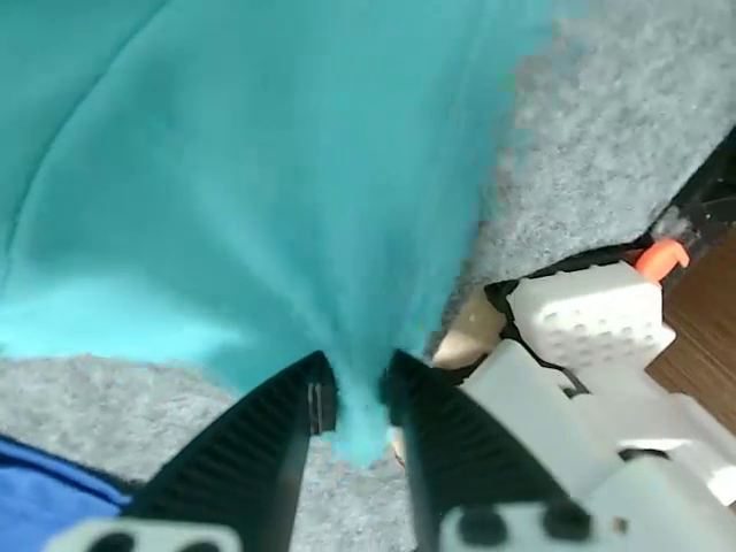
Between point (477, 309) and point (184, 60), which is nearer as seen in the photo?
point (184, 60)

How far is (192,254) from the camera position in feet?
0.416

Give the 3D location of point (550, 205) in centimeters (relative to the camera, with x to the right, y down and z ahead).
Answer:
(6.1, -2.4, 17.3)

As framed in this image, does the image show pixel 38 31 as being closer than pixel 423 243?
Yes

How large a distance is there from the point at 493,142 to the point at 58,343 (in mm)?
127

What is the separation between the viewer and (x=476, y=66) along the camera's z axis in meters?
0.134

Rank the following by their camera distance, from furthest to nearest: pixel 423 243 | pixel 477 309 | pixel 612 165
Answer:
pixel 477 309 > pixel 612 165 > pixel 423 243

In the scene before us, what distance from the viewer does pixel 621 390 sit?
0.654ft

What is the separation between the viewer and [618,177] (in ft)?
0.580

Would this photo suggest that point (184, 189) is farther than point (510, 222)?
No

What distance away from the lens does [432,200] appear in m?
0.146

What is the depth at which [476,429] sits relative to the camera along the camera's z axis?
0.100 metres

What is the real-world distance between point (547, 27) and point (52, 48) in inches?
4.56

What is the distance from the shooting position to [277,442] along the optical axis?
0.099 m

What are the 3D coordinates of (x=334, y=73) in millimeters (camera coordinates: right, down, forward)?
(-7, -46, 117)

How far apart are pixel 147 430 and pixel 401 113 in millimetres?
123

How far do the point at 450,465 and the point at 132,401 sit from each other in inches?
4.21

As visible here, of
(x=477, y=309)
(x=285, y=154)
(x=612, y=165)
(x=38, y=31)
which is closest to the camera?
(x=38, y=31)

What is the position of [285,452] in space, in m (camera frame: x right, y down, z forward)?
(-0.015, 0.033, 0.097)

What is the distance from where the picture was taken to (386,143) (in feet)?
0.429

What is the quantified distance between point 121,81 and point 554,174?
0.126m

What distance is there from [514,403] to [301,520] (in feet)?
0.374

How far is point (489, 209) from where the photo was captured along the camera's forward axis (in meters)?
0.165
